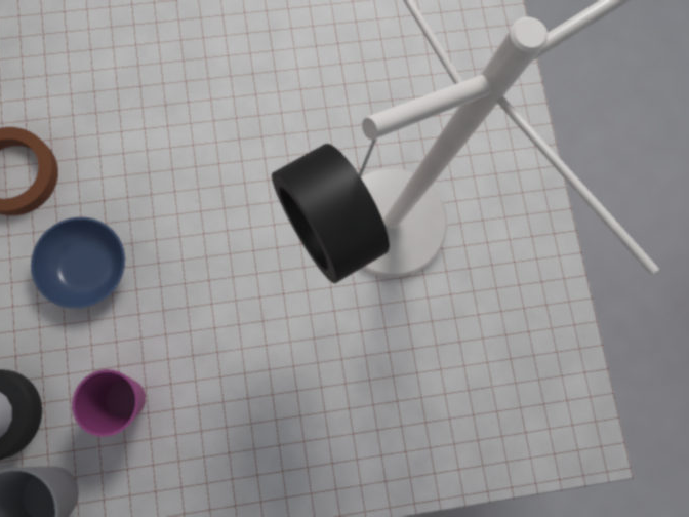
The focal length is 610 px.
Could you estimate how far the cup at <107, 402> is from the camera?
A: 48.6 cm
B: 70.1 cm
B
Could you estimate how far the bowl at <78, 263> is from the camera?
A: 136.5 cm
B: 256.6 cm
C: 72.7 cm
C
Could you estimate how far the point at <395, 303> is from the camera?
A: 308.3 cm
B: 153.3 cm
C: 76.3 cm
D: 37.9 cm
C
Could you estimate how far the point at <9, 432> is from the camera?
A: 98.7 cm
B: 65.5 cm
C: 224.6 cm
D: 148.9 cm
B
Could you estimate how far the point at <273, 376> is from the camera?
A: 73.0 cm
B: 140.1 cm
A
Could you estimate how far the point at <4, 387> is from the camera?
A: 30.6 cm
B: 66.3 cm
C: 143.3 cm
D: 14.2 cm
B
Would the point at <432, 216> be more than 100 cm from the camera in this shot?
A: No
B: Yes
A
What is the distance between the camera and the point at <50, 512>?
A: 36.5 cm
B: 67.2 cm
B
